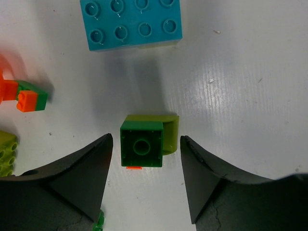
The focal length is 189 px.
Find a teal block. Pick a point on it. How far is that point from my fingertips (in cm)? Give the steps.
Where the fingertips would meet: pixel (145, 139), depth ≈ 14.9 cm
Teal block: pixel (130, 21), depth ≈ 12.1 cm
Ahead = object depth - fingertip depth = 12.1 - 14.9 = -2.8 cm
Right of the fingertips ≈ -0.8 cm
Down from the fingertips ≈ -7.9 cm
Total distance = √(ahead² + right² + down²) = √((-2.8)² + (-0.8)² + (-7.9)²) = 8.4 cm
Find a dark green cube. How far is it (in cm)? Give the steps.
Pixel: (141, 144)
Opposite edges: (141, 121), (141, 166)
Size in pixels = 166 - 121 = 45 px
Physical size ≈ 3.4 cm
Distance = focal length · physical size / size in pixels = 189 · 3.4 / 45 = 14.3 cm
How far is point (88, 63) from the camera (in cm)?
16.6
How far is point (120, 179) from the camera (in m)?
0.197
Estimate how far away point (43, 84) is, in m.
0.171
